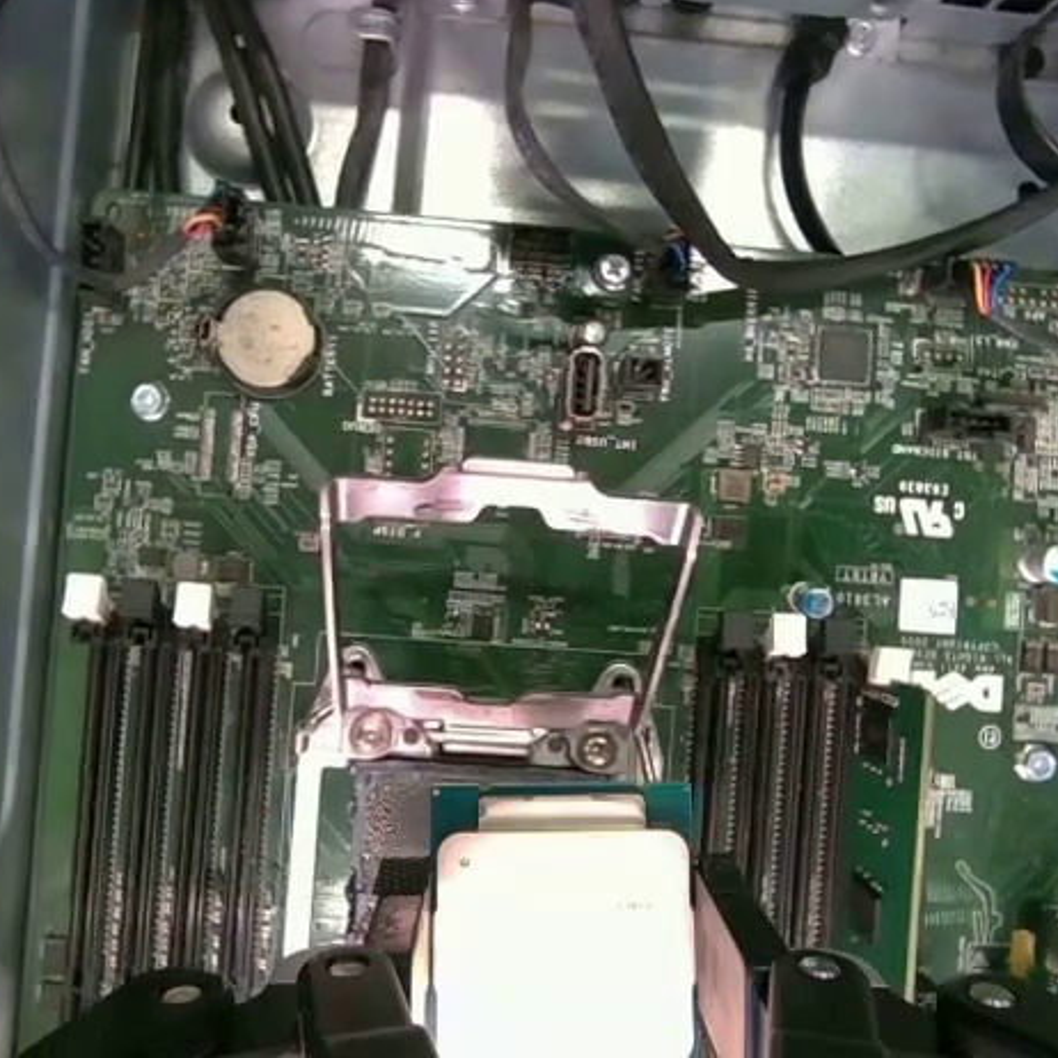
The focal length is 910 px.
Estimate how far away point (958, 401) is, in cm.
19.8
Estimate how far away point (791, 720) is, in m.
0.189
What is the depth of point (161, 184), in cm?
20.2
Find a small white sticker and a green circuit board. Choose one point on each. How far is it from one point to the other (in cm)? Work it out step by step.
Small white sticker: at (924, 598), depth ≈ 19.6 cm
Green circuit board: at (869, 445), depth ≈ 19.7 cm
Offset in the image plane ≈ 3.5 cm
Depth offset = 19.7 − 19.6 = 0.1 cm
Total distance = √(offset in the image plane² + depth offset²) = √(3.5² + 0.1²) = 3.5 cm
